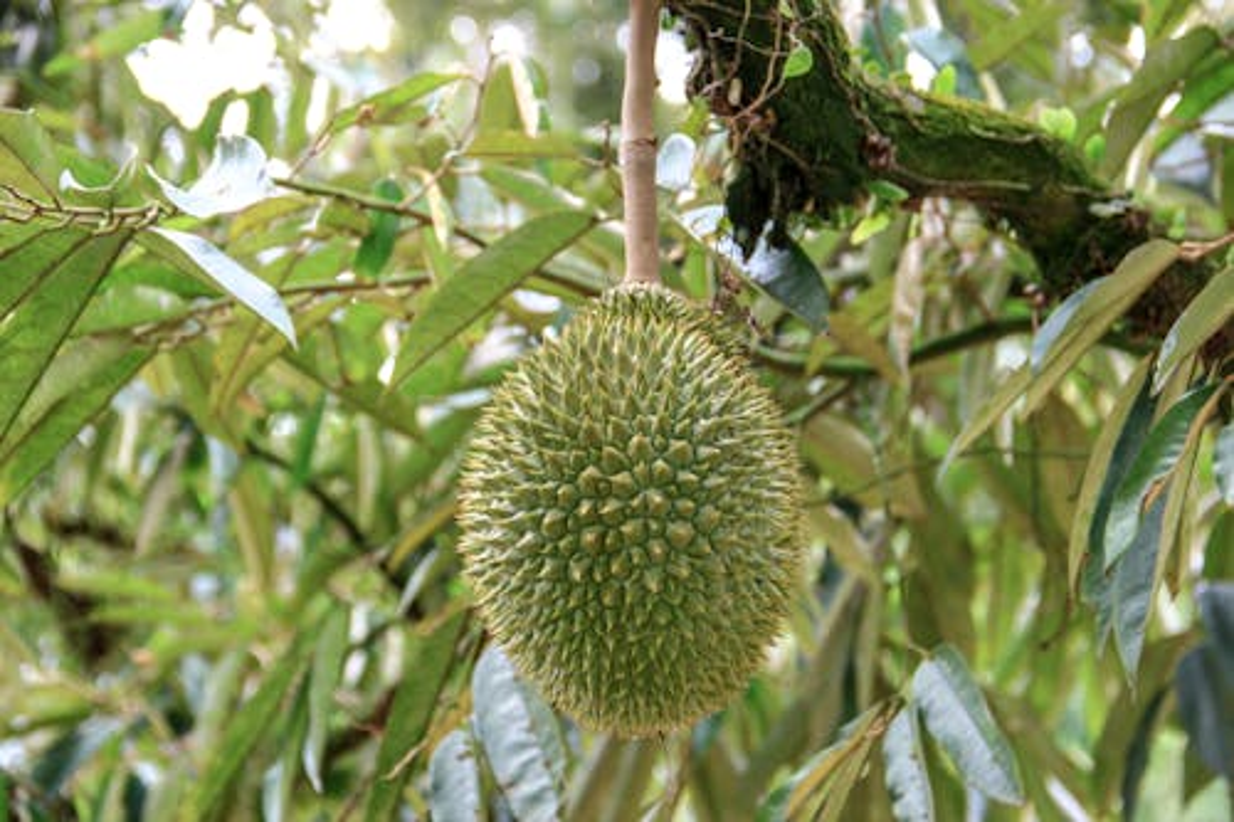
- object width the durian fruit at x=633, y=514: 16.4 centimeters
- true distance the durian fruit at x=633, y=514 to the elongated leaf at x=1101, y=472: 26.7 centimeters
